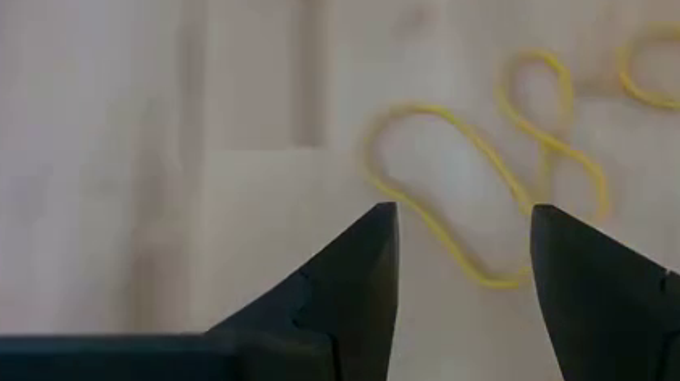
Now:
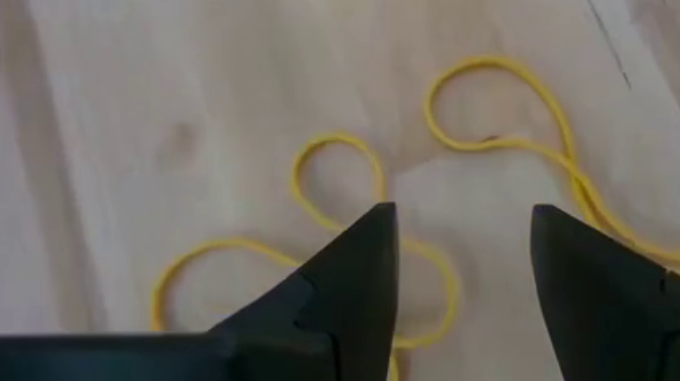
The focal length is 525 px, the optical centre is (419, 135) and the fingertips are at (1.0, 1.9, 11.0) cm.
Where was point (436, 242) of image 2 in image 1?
[599, 165]
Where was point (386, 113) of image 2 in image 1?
[589, 51]
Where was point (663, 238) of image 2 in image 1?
out of view
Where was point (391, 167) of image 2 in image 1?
[582, 93]
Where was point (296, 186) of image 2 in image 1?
[500, 84]
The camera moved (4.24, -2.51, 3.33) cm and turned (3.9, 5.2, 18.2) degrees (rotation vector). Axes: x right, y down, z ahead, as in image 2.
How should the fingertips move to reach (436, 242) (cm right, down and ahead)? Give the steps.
In image 1: (599, 165)
Lens distortion: small
Corrected for the turn = (599, 165) rotated by (-3.9, -5.2, -18.2) degrees = (554, 150)
Parallax in x = 554 − 436 = 118 px
Pixels from centre = 554 − 419 = 135 px
Depth = (focal length × move right − pixels from centre × move ahead) / parallax = (525 × 4.24 − 135 × 3.33) / 118 = (2226 − 449.55) / 118 = 1776.45 / 118 = 15.1 cm
Right of the camera = (x − centre x) × depth / focal length = (436 − 419) × 15.1 / 525 = 0.5 cm
Down from the camera = (y − centre y) × depth / focal length = (242 − 135) × 15.1 / 525 = 3.1 cm
Offset = (right, down, depth) − fingertips = (0.5, 3.1, 15.1) − (1.0, 1.9, 11.0) = (-0.5, 1.2, 4.1) cm
Is that point where the fingertips would close? no
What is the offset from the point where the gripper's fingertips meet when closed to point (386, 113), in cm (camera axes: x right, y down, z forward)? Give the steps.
In image 1: (589, 51)
Lens distortion: small
Corrected for the turn = (589, 51) rotated by (-3.9, -5.2, -18.2) degrees = (509, 48)
Parallax in x = 509 − 386 = 123 px
Pixels from centre = 509 − 419 = 90 px
Depth = (focal length × move right − pixels from centre × move ahead) / parallax = (525 × 4.24 − 90 × 3.33) / 123 = (2226 − 299.7) / 123 = 1926.3 / 123 = 15.7 cm
Right of the camera = (x − centre x) × depth / focal length = (386 − 419) × 15.7 / 525 = -1.0 cm
Down from the camera = (y − centre y) × depth / focal length = (113 − 135) × 15.7 / 525 = -0.7 cm
Offset = (right, down, depth) − fingertips = (-1.0, -0.7, 15.7) − (1.0, 1.9, 11.0) = (-2.0, -2.6, 4.7) cm
Is that point where the fingertips would close? no
